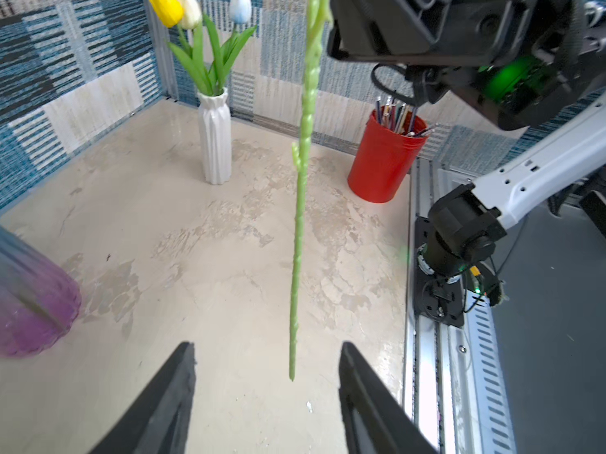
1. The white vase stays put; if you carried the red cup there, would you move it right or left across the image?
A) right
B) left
B) left
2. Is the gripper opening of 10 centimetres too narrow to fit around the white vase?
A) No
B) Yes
A) No
